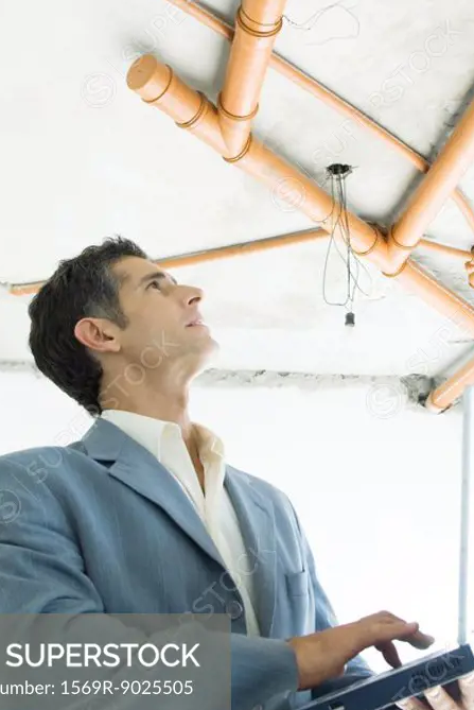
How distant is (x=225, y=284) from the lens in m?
3.10

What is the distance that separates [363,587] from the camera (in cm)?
350

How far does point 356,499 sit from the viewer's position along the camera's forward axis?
3633 mm

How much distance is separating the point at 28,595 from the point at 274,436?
2.95 m

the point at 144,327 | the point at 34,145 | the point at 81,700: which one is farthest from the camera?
the point at 34,145

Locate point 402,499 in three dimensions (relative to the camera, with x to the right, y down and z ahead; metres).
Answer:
(0.69, 0.60, 3.66)

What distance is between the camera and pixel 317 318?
335cm

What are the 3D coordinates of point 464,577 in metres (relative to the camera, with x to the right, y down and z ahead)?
(0.23, 0.22, 0.86)

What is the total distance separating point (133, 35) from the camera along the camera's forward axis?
202 centimetres

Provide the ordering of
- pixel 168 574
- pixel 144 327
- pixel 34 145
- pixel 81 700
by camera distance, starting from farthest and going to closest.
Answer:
1. pixel 34 145
2. pixel 144 327
3. pixel 168 574
4. pixel 81 700

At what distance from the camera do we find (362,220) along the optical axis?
263cm

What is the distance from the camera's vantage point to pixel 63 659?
29.9 inches

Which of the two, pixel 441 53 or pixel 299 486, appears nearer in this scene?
pixel 441 53

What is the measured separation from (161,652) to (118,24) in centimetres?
160

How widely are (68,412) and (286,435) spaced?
2.97 ft

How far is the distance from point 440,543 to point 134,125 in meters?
2.20

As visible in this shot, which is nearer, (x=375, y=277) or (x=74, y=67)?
(x=74, y=67)

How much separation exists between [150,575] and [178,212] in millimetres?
1884

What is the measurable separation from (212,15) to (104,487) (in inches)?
52.2

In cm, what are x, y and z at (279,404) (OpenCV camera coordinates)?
(18, 21, 378)

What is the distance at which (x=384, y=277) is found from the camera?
2993 mm

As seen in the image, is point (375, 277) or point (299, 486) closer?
point (375, 277)

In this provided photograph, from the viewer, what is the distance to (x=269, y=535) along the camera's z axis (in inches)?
41.1
